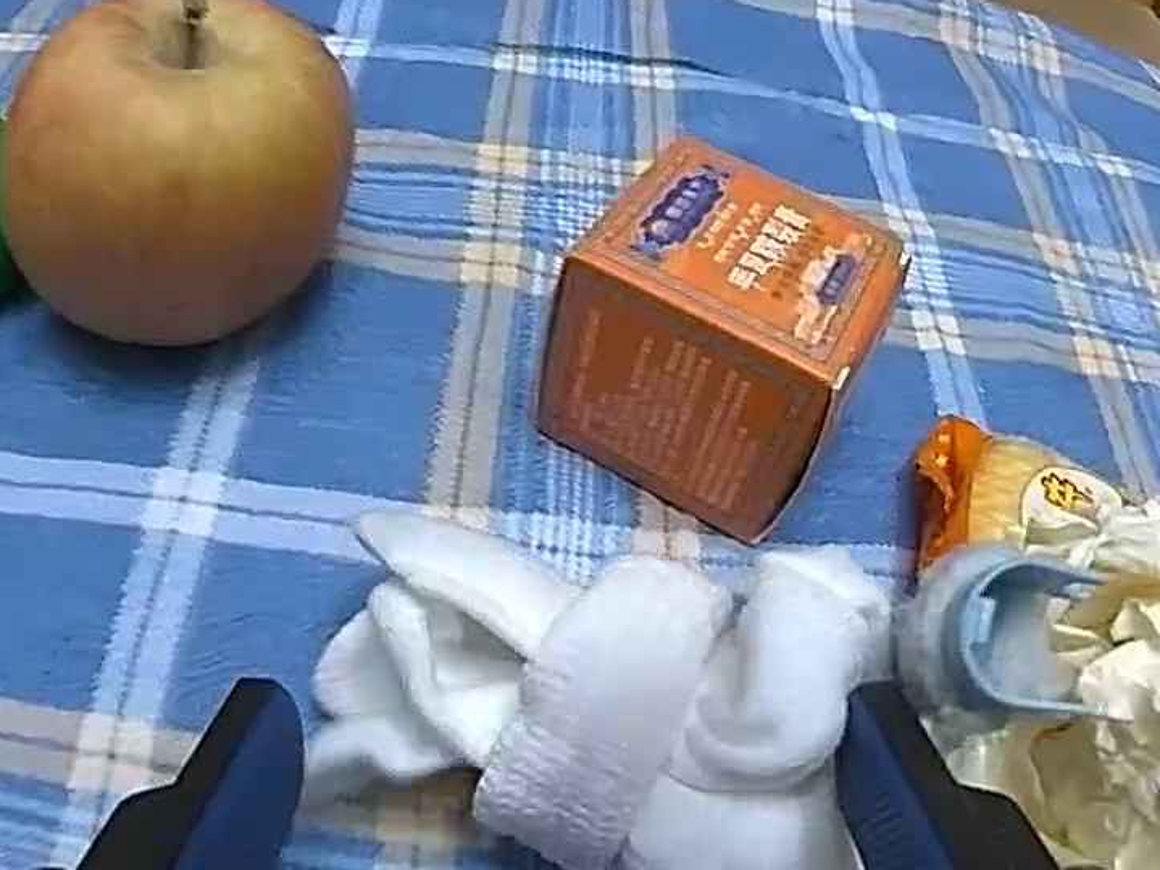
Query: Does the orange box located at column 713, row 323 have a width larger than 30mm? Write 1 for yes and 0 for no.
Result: 1
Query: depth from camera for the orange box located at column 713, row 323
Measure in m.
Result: approx. 0.148m
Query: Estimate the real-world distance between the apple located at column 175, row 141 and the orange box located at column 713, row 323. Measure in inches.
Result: approx. 3.6in
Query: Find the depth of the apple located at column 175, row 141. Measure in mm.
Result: approx. 145mm
